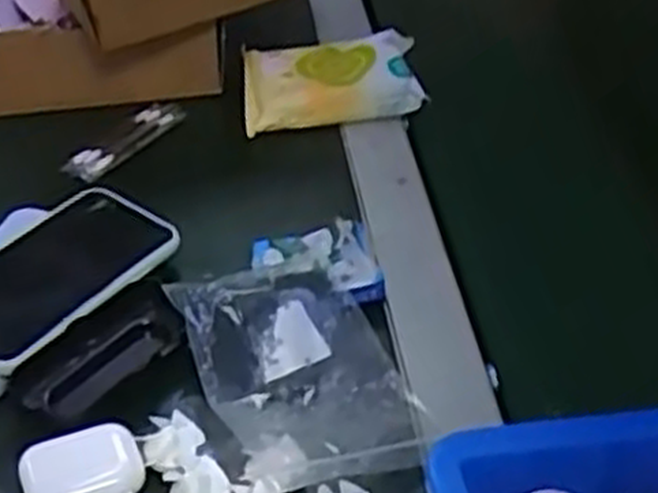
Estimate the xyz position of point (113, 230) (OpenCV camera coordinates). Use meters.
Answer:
(-0.137, -0.010, 0.628)

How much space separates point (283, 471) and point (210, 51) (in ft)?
1.288

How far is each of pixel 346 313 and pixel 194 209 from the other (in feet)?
0.553

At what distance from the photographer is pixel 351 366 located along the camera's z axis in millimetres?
560

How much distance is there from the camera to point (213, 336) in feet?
1.796

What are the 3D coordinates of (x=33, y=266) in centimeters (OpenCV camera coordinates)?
(-17.8, 1.2, 59.3)

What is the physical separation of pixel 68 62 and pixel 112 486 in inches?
13.94

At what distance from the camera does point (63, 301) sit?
22.22 inches

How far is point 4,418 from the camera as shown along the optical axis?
1.731 ft

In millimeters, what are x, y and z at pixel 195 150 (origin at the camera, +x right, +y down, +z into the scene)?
(-98, -70, 734)

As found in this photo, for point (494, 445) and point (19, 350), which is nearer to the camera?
point (494, 445)

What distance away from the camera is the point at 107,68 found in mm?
733

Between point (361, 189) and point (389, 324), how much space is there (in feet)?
0.482

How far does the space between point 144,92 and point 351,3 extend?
220 mm

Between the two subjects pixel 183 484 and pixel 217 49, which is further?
pixel 217 49

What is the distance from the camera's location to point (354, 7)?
2.927 ft

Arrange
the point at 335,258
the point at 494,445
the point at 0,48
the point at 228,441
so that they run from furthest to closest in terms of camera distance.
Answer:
the point at 0,48
the point at 335,258
the point at 228,441
the point at 494,445

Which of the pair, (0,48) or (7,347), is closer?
(7,347)

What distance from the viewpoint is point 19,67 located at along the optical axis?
729 mm

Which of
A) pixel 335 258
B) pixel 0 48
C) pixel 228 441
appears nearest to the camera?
pixel 228 441

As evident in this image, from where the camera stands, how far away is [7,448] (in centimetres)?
50.2

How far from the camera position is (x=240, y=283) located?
57.1cm

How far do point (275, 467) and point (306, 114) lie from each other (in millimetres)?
338
